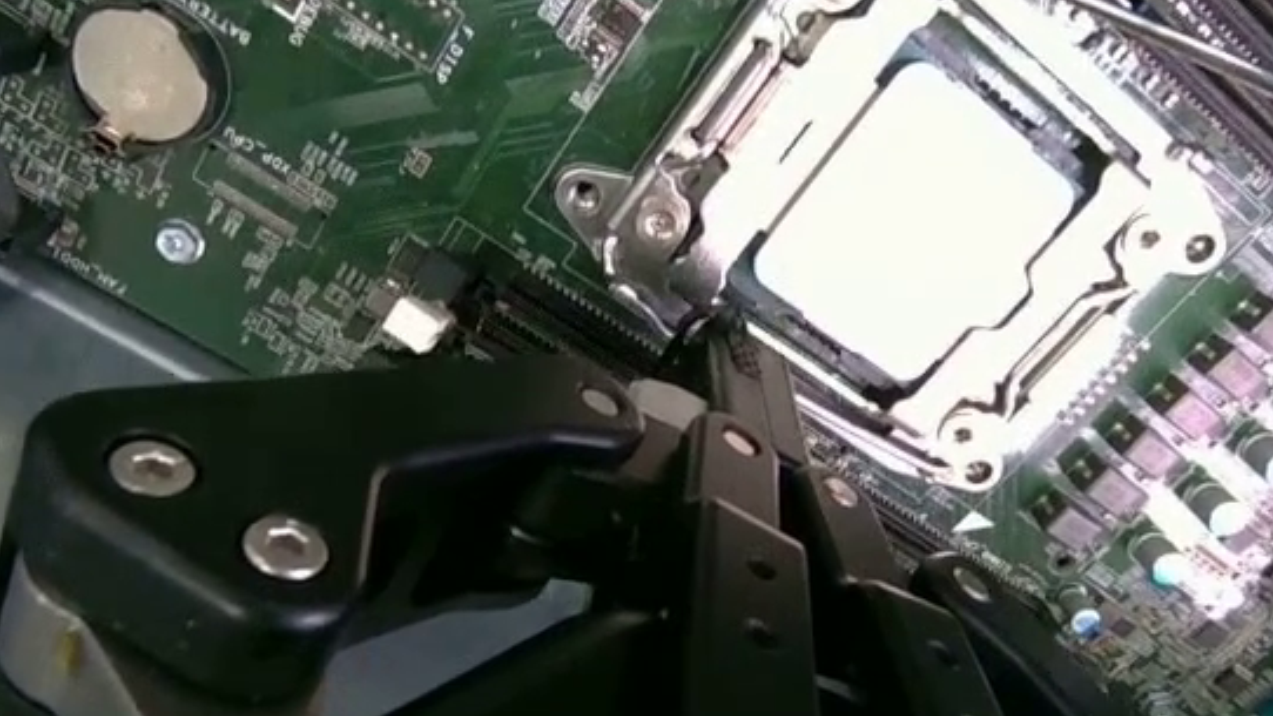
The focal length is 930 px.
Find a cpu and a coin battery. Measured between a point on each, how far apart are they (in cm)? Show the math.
Cpu: pixel (914, 203), depth ≈ 15.4 cm
Coin battery: pixel (142, 73), depth ≈ 14.3 cm
Offset in the image plane ≈ 12.4 cm
Depth offset = 15.4 − 14.3 = 1.1 cm
Total distance = √(offset in the image plane² + depth offset²) = √(12.4² + 1.1²) = 12.4 cm
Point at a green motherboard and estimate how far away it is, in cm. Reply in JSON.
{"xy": [454, 24], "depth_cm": 14.7}
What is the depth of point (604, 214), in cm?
16.1
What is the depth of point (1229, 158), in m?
0.160
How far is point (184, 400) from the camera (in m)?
0.083
